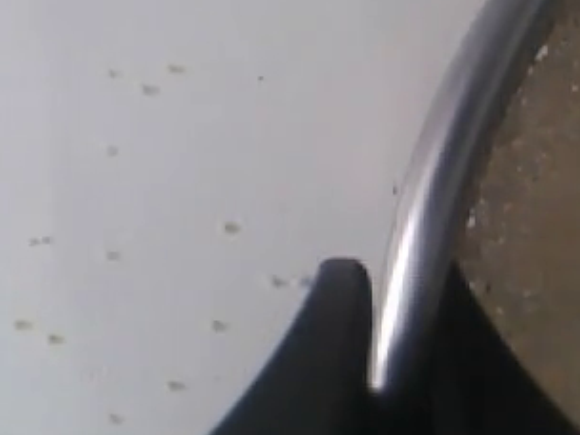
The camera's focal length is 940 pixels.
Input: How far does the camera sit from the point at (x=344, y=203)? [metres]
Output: The camera is 0.162 metres from the point at (x=344, y=203).
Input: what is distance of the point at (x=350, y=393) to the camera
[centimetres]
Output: Somewhere near 8.8 centimetres.
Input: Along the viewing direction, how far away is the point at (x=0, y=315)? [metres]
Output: Close to 0.164 metres.
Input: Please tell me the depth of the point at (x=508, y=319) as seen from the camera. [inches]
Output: 5.7 inches.
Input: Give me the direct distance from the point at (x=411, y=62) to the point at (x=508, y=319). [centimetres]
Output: Straight line: 4.6 centimetres.
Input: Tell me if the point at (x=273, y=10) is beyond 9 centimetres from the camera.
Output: yes
